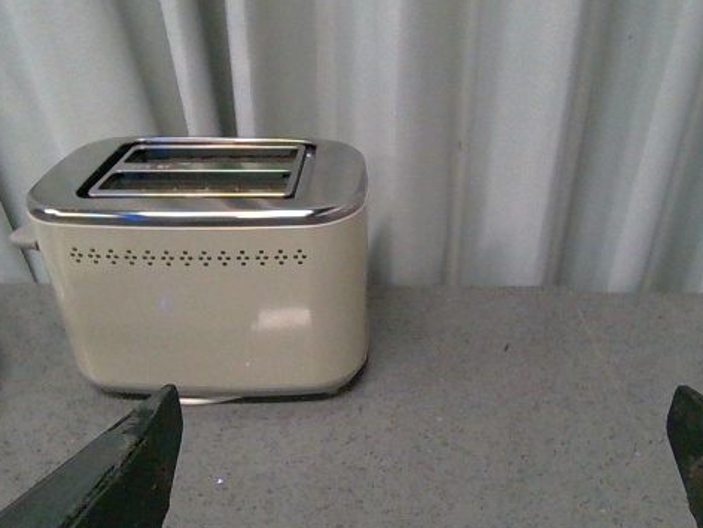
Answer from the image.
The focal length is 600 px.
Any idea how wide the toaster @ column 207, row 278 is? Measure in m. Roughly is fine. ~0.24 m
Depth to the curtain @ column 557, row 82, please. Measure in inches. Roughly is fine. ~21 in
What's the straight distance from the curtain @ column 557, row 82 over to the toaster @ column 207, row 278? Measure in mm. ~355 mm
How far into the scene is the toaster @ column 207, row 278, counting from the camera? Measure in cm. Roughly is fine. ~42 cm
